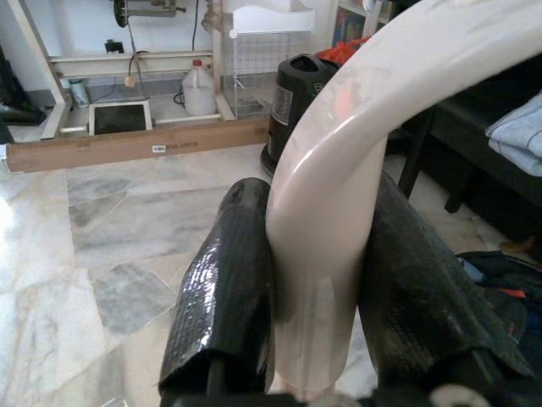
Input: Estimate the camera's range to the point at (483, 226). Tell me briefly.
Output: Looks like 109.9 cm.
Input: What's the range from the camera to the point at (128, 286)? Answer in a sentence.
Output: I'd estimate 88.3 cm.
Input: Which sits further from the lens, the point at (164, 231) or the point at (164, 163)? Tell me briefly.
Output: Looks like the point at (164, 163).
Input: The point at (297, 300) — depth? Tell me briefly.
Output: Estimated at 7.3 cm.
